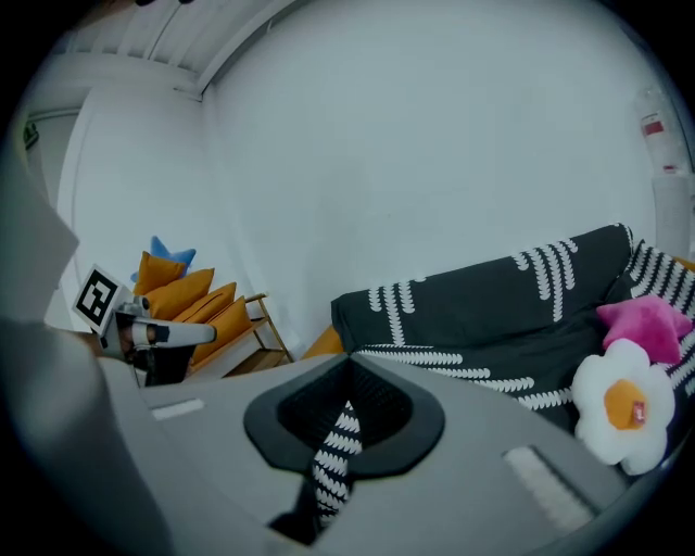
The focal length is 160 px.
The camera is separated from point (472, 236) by 50.7 centimetres.
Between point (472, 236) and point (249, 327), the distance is 101.2 centimetres.
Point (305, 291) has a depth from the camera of 86.7 centimetres.
